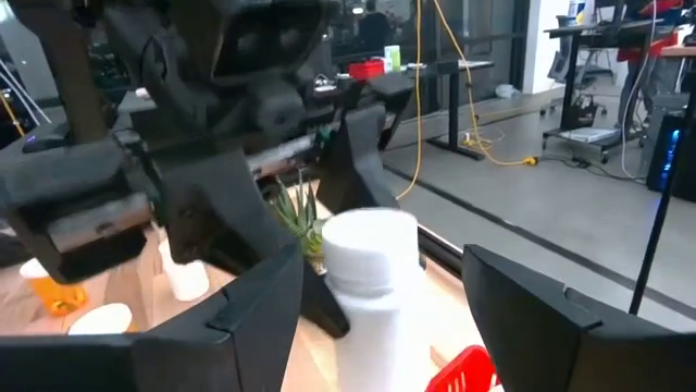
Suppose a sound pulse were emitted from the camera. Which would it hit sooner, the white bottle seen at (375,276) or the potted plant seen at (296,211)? The white bottle
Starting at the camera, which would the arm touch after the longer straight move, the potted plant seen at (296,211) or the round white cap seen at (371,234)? The potted plant
